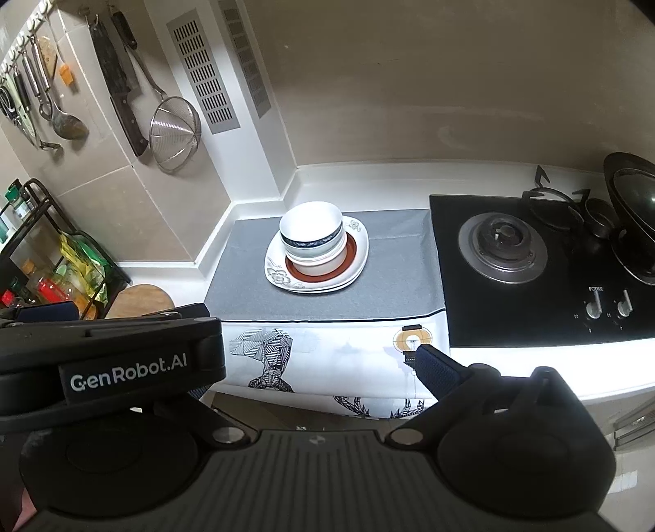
Assess if pixel column 403, row 371 is at a larger distance from the camera than pixel column 529, row 152.
No

Assess if pixel column 482, row 169 is at a larger distance from the camera than pixel column 317, row 412.
Yes

Assess if pixel column 396, row 302 is at a larger distance from the camera than pixel column 249, row 404.
Yes

Distance, pixel column 150, row 400 to pixel column 529, row 152? Reply in plain English.
Around 88.4 cm.

Please compute the straight-line distance between pixel column 249, row 404 and pixel column 396, row 302. Reply in plain English.
Best guess: 31.4 cm.

From where this photo was taken, how far away is pixel column 150, row 400? Reply in plain English.
About 6.6 cm.

